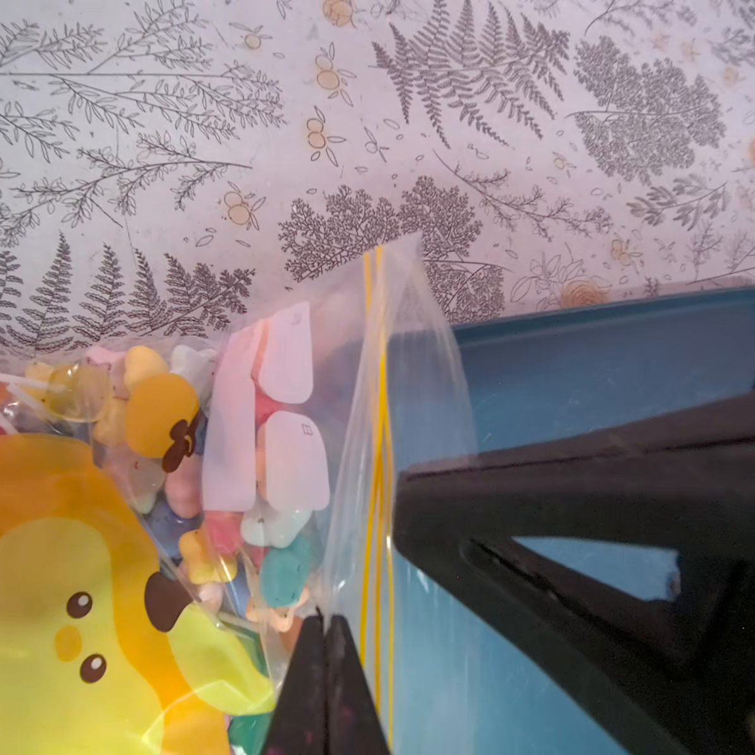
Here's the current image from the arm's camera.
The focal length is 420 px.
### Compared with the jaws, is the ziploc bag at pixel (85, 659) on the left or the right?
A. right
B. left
B

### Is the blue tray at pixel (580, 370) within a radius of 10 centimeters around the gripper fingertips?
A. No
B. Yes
A

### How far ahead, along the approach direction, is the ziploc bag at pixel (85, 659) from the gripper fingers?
1.7 centimeters

